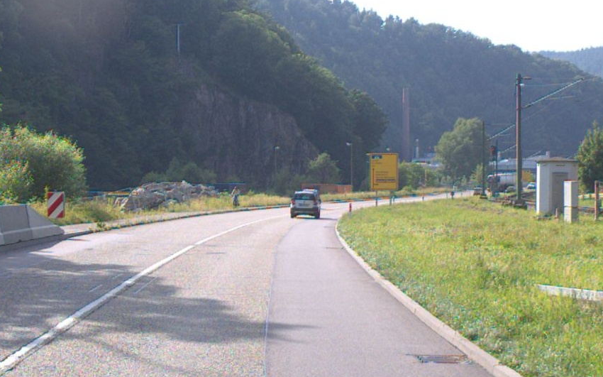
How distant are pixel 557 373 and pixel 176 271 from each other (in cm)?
1353

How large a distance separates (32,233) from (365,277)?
12.2 metres

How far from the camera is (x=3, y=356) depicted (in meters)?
10.5

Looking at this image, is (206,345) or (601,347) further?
(206,345)

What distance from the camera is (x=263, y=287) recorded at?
18503mm

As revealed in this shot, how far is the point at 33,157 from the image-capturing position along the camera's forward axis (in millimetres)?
51261

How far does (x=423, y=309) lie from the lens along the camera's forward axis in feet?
48.1

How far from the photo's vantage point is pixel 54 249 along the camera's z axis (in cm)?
2821

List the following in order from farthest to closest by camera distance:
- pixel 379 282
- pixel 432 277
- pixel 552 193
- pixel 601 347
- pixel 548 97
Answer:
pixel 548 97 > pixel 552 193 > pixel 379 282 > pixel 432 277 > pixel 601 347

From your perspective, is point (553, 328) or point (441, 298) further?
point (441, 298)

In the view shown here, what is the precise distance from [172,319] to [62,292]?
3752 mm

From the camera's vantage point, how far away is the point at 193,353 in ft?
35.9

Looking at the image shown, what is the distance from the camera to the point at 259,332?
1267cm

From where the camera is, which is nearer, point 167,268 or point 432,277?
point 432,277

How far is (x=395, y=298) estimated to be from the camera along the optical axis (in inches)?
678

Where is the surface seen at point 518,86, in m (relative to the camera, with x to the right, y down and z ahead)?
(12.70, -5.74, 67.94)

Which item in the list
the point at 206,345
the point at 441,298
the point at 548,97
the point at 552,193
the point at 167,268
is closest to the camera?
the point at 206,345

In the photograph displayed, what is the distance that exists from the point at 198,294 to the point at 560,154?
130 ft

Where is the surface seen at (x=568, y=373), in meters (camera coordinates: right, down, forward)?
(2.06, 1.37, 8.95)

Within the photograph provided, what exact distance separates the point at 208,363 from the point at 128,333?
2347 mm

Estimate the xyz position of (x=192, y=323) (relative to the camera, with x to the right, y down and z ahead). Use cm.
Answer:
(-129, 152, 1351)

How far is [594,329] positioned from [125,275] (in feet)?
36.3

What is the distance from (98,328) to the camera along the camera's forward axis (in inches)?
503
